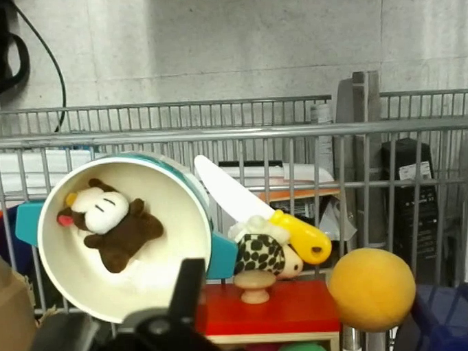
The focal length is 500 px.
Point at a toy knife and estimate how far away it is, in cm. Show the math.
Pixel: (238, 201)
Opposite edges: (197, 174), (328, 257)
Size in pixels = sqrt((328 - 197)^2 + (257 - 174)^2) = 155 px
True size ≈ 12.5 cm
Depth = focal length * true size / size in pixels = 500 * 12.5 / 155 = 40.3 cm
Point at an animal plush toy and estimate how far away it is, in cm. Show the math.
Pixel: (132, 227)
Opposite edges: (80, 191), (139, 248)
Size in pixels = sqrt((139 - 80)^2 + (248 - 191)^2) = 82 px
True size ≈ 6.1 cm
Depth = focal length * true size / size in pixels = 500 * 6.1 / 82 = 37.2 cm
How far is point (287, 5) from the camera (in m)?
1.055
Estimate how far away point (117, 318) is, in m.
0.378
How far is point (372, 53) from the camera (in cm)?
107.2
